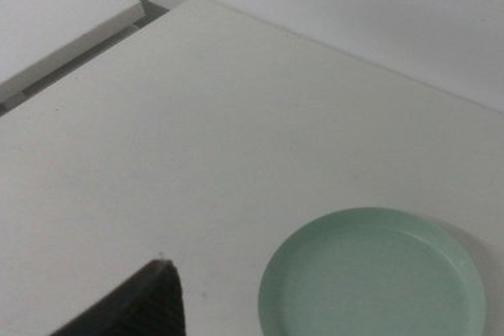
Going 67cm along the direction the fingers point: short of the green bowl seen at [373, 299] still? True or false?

false

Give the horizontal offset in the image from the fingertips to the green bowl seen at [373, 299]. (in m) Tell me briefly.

Taken left-right from the claw, the green bowl seen at [373, 299] is located 0.029m right.

